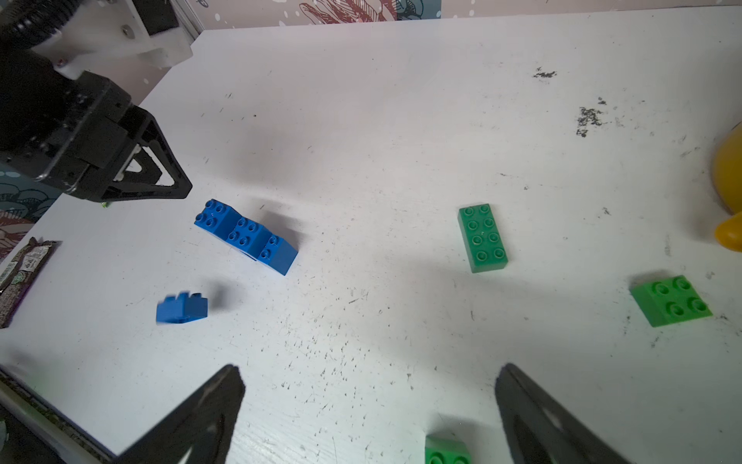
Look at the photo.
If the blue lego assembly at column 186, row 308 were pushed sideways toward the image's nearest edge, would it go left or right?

Left.

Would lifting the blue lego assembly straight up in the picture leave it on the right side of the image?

No.

